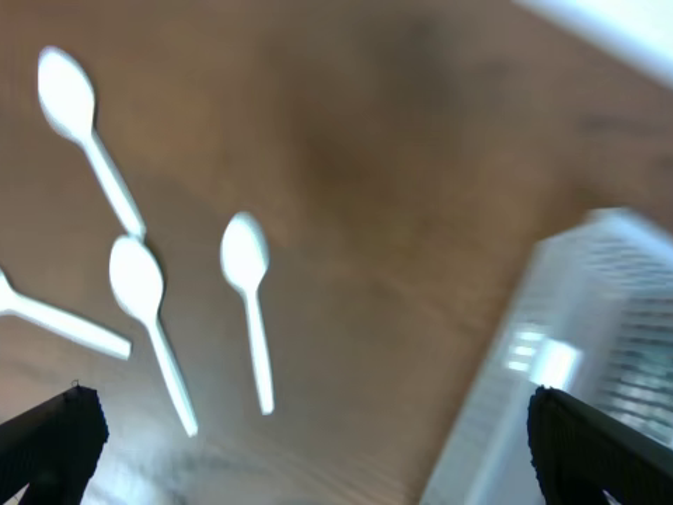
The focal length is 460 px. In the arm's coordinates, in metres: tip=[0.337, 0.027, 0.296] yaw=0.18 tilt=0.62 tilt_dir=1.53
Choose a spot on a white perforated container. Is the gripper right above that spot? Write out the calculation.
White perforated container: pixel (617, 334)
Spot straight below the gripper: (252, 344)
Offset right in the image: about 0.343 m
Offset up in the image: about 0.011 m
Image right, in the arm's axes = (cos(yaw), sin(yaw)) = (cos(0.18), sin(0.18)) = (0.984, 0.179)
Image up, in the arm's axes = (-sin(yaw), cos(yaw)) = (-0.179, 0.984)
Move = offset right * image right + offset up * image up = 0.343 * (0.984, 0.179) + 0.011 * (-0.179, 0.984) = (0.336, 0.072) m
Target = tip + move = (0.337, 0.027) + (0.336, 0.072) = (0.673, 0.099) m
Distance to move = sqrt(0.336^2 + 0.072^2) = 0.344 m
Lined up (within 0.02 m)? 0.344 >= 0.02, so no
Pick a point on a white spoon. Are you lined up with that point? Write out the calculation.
White spoon: pixel (65, 89)
Spot straight below the gripper: (252, 344)
Offset right in the image: about -0.168 m
Offset up in the image: about 0.216 m
Image right, in the arm's axes = (cos(yaw), sin(yaw)) = (cos(0.18), sin(0.18)) = (0.984, 0.179)
Image up, in the arm's axes = (-sin(yaw), cos(yaw)) = (-0.179, 0.984)
Move = offset right * image right + offset up * image up = -0.168 * (0.984, 0.179) + 0.216 * (-0.179, 0.984) = (-0.204, 0.182) m
Target = tip + move = (0.337, 0.027) + (-0.204, 0.182) = (0.133, 0.209) m
Distance to move = sqrt((-0.204)^2 + 0.182^2) = 0.273 m
Lined up (within 0.02 m)? 0.273 >= 0.02, so no
